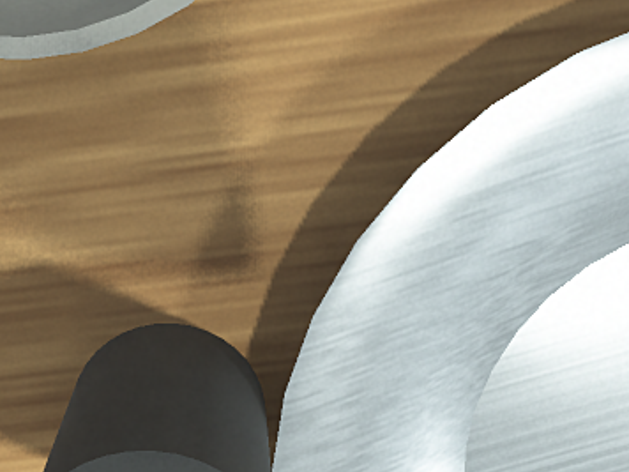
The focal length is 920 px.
### From where this photo was taken, how far away is pixel (x=550, y=110) (inches)? Answer in a sentence.
From the viewpoint of this photo, pixel (x=550, y=110) is 6 inches away.

### What's the camera's distance to the plate @ (x=568, y=370) (inches)? Answer in a sentence.
The picture puts the plate @ (x=568, y=370) at a depth of 7 inches.

### I'm wondering how far the plate @ (x=568, y=370) is from pixel (x=575, y=50). Report lengths in inches. Answer in a sentence.
As the crow flies, pixel (x=575, y=50) to the plate @ (x=568, y=370) is 2 inches.

### If I'm looking through this camera, how far away is pixel (x=428, y=6) (inches)? Tell me briefly.
The range from the camera to pixel (x=428, y=6) is 6 inches.

